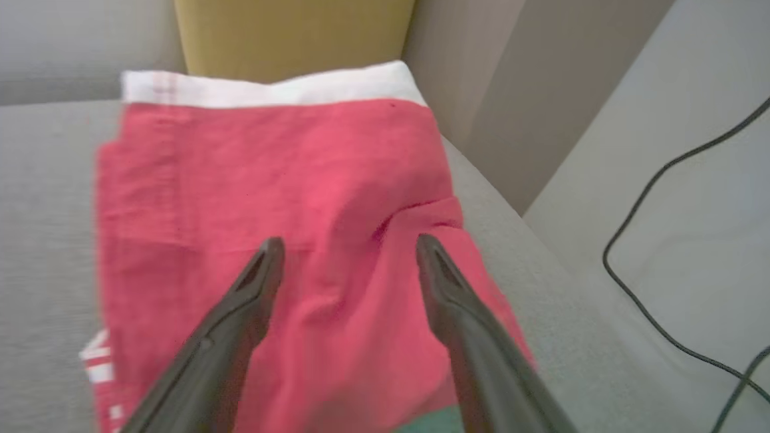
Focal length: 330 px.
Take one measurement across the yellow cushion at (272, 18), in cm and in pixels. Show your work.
Physical size ~ 30.2 cm
Edge pixels: (177, 18), (409, 18)
Size in the image = 409 - 177 = 232 px
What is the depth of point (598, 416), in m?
0.190
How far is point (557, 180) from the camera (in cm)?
56.8
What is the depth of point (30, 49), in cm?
41.1
